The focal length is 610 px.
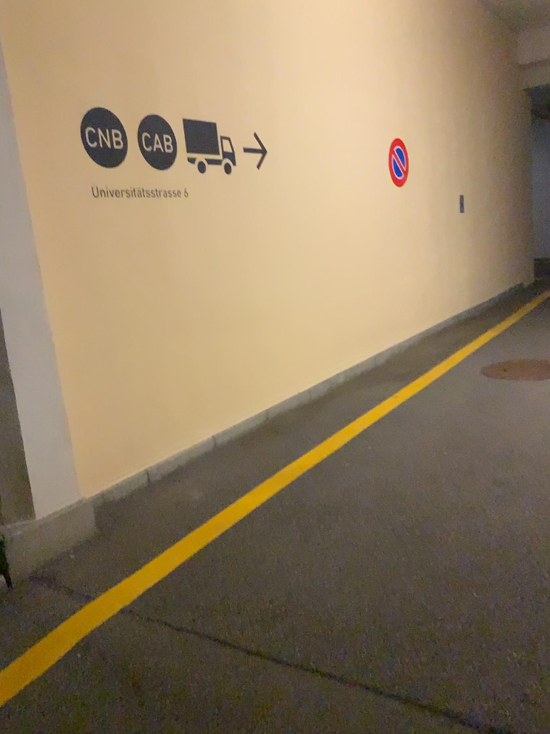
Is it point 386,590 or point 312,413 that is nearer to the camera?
point 386,590

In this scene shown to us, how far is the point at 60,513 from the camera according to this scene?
3.01 metres

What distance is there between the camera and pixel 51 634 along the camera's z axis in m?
2.38

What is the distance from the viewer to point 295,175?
4984 millimetres

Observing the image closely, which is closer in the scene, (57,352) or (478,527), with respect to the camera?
(478,527)

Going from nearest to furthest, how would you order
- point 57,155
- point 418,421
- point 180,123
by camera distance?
point 57,155 → point 180,123 → point 418,421

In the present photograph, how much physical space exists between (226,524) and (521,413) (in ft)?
7.71

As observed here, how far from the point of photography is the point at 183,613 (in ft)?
7.93

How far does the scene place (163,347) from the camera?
12.9ft

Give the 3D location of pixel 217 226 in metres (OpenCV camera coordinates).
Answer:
(-0.39, -0.93, 4.28)

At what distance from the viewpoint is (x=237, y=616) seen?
7.72ft

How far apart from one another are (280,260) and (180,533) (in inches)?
99.3

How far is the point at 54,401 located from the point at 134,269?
108 centimetres

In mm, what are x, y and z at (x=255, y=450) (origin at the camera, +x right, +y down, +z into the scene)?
(-128, 619, 4129)

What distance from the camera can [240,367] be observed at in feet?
14.9

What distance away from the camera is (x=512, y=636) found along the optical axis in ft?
6.82

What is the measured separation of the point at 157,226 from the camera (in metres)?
3.82

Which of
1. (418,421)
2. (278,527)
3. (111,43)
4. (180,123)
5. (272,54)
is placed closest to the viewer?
(278,527)

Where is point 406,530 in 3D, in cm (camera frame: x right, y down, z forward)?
(62, 80, 284)

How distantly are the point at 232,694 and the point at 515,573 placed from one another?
1215 millimetres

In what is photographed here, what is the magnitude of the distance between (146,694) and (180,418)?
7.09ft

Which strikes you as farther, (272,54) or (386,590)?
(272,54)

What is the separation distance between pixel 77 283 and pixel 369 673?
2.44 m
